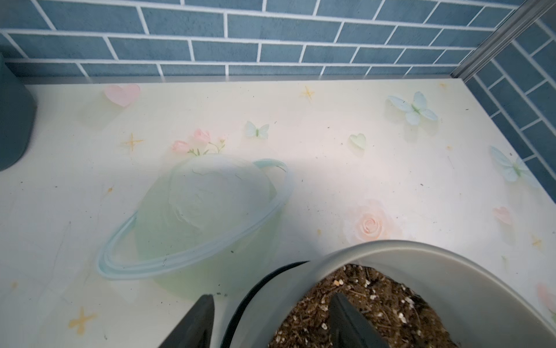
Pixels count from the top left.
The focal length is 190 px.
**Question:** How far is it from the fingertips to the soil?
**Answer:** ~18.6 cm

